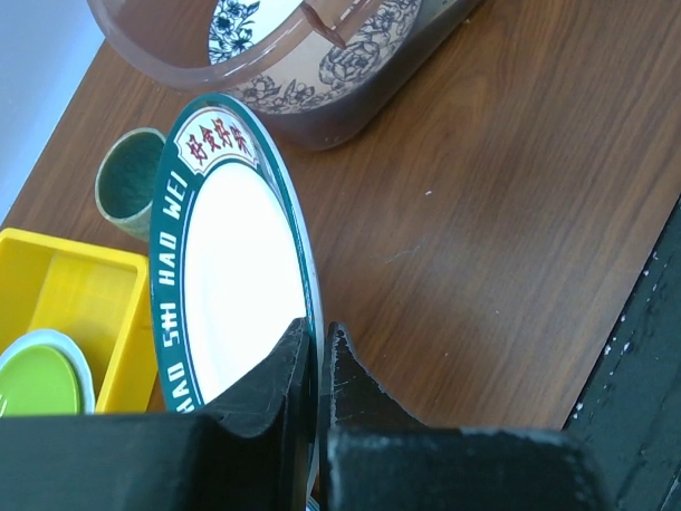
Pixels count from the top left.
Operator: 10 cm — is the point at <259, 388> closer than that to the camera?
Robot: Yes.
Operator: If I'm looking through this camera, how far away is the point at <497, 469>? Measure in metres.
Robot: Roughly 0.031 m from the viewpoint.
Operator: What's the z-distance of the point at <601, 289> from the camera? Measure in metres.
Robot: It's roughly 0.295 m from the lens.
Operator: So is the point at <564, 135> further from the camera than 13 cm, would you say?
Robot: Yes.
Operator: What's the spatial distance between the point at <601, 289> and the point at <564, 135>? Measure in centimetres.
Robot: approx 12.1 cm
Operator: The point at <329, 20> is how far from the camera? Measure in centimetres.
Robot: Close to 25.1 cm.
